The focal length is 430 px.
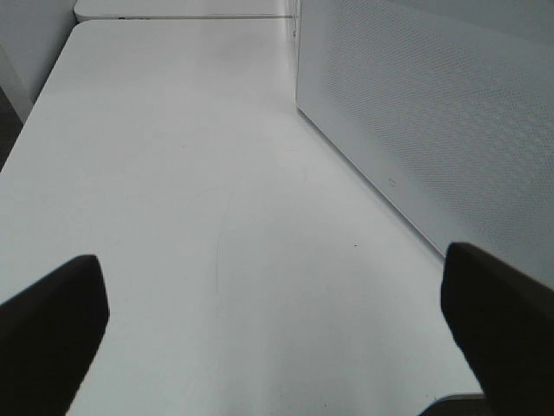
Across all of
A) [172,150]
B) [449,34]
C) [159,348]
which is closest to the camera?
[449,34]

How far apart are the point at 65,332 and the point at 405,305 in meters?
0.33

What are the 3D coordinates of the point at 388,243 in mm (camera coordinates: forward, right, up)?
(423, 112, -54)

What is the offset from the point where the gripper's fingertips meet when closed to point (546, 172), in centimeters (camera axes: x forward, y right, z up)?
(15.6, 17.4, 4.3)

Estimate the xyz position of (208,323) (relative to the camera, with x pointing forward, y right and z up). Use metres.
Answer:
(0.369, -0.058, -0.116)

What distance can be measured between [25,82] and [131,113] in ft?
0.47

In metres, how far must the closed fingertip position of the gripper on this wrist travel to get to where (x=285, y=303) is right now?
0.27

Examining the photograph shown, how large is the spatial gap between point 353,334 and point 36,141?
1.379 feet

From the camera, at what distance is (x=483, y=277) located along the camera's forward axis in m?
0.10

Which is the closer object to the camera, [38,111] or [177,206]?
[177,206]

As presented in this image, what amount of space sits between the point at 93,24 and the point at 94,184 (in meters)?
0.35

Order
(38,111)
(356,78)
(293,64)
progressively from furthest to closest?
(293,64), (38,111), (356,78)

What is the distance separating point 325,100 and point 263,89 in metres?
0.13

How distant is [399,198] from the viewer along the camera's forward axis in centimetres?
43.4

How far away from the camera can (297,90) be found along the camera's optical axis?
52.7cm

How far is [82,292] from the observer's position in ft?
0.35

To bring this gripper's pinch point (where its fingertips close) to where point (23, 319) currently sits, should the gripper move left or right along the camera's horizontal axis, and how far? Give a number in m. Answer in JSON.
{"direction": "left", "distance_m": 0.050}

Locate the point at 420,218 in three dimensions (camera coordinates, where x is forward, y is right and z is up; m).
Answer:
(0.418, 0.141, -0.029)

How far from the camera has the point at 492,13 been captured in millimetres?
268

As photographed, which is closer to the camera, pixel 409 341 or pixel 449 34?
pixel 449 34

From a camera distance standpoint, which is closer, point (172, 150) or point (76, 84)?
point (172, 150)

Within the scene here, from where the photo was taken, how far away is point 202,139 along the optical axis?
51.7cm

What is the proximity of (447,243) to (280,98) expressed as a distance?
0.29m

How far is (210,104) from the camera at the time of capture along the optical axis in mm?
562

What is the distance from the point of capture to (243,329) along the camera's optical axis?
36.6 cm

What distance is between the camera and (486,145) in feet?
1.02

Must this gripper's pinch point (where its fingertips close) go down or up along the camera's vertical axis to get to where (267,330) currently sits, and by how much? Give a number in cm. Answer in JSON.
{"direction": "down", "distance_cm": 8.9}
